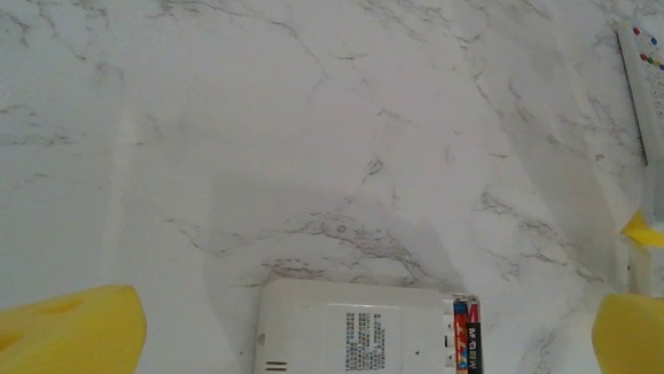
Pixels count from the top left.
Operator: Which side of the batteries seen at 469,351, right or left in the image, would need padding to protect it from a sideways knock against the white remote control seen at 356,357?
Robot: left
Operator: Which side of the image is free of the batteries seen at 469,351, right or left?
Robot: left
